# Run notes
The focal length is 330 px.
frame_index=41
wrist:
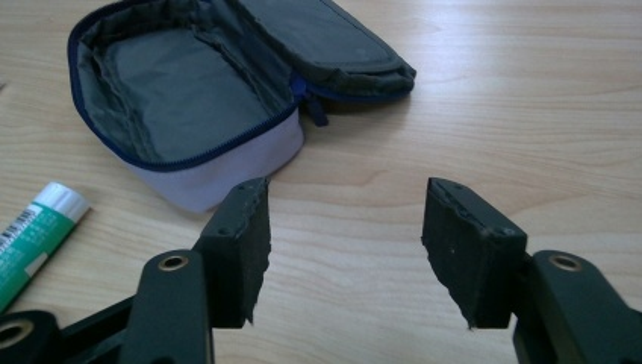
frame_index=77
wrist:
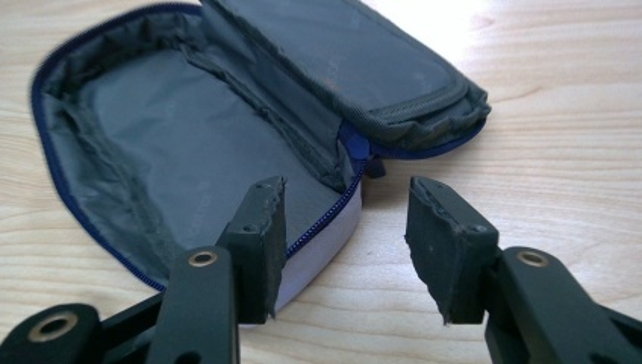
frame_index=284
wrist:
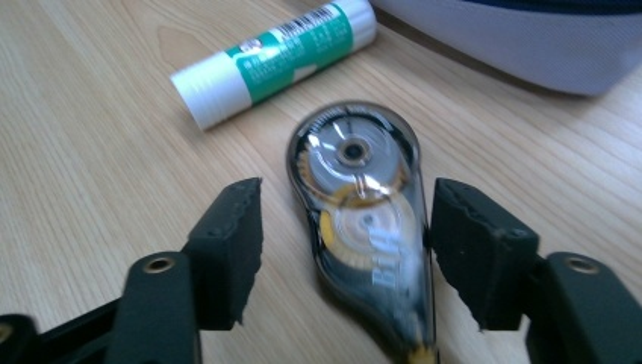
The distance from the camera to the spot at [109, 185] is 14cm.
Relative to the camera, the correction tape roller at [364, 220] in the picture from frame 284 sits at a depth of 9cm.
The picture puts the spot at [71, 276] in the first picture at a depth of 18cm.
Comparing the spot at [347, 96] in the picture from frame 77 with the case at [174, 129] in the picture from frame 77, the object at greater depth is the case at [174, 129] in the picture from frame 77.
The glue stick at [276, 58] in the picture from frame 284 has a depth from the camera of 14cm.
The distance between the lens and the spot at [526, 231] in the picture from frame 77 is 16cm.
